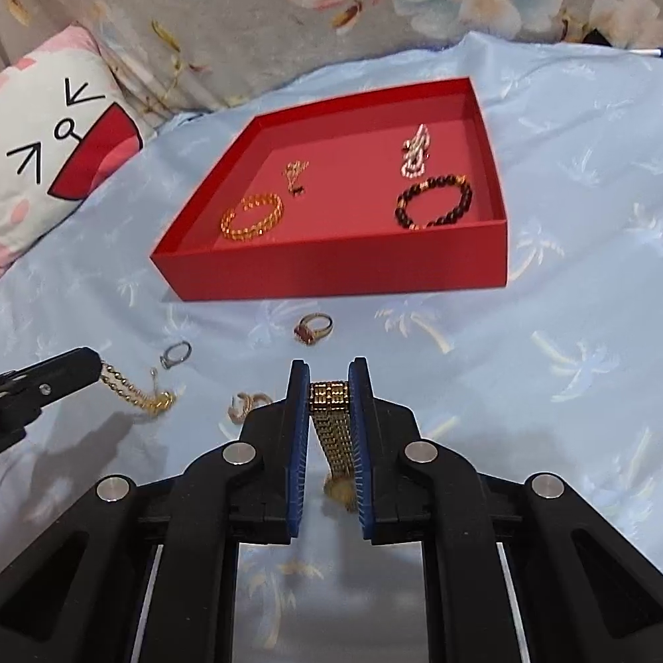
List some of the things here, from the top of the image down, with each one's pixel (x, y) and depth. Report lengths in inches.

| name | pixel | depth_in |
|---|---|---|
| red box | [334, 164] | 15.7 |
| gold ring | [258, 229] | 13.6 |
| gold ring | [308, 335] | 9.6 |

